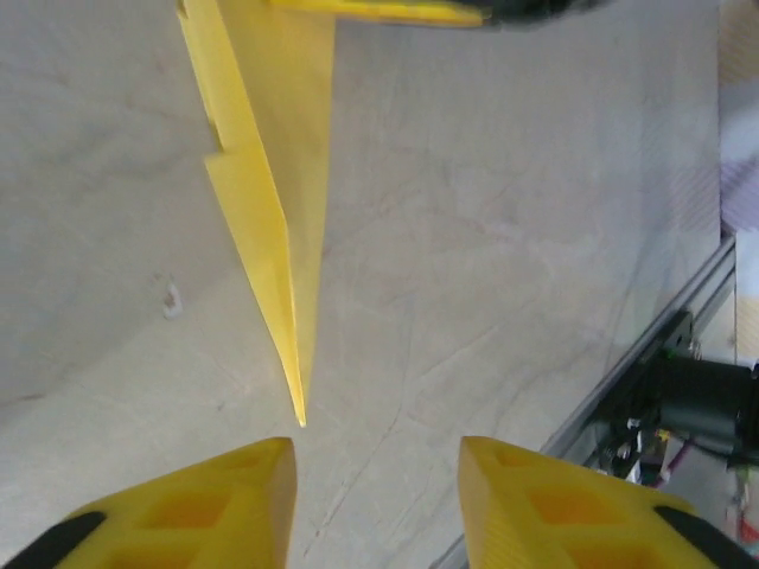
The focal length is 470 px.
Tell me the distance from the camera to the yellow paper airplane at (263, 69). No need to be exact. 145 mm
